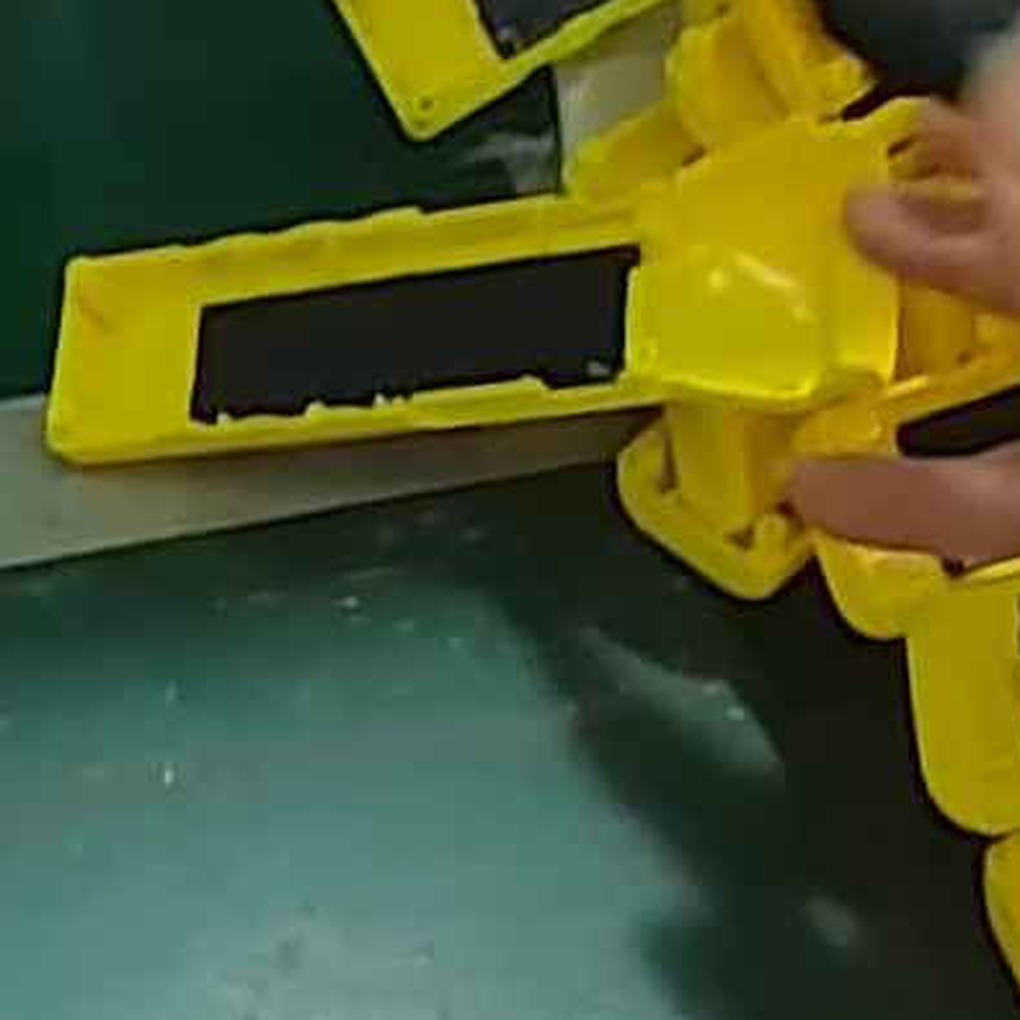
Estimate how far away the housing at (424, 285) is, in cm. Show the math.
Opposite edges: (52, 379), (900, 290)
Real span ≈ 16.5 cm
Span in the image = √((900 − 52)² + (379 − 290)²) = 853 px
Focal length ≈ 2020 px
Depth = focal length × real span ÷ span in the image = 2020 × 16.5 ÷ 853 = 39.1 cm
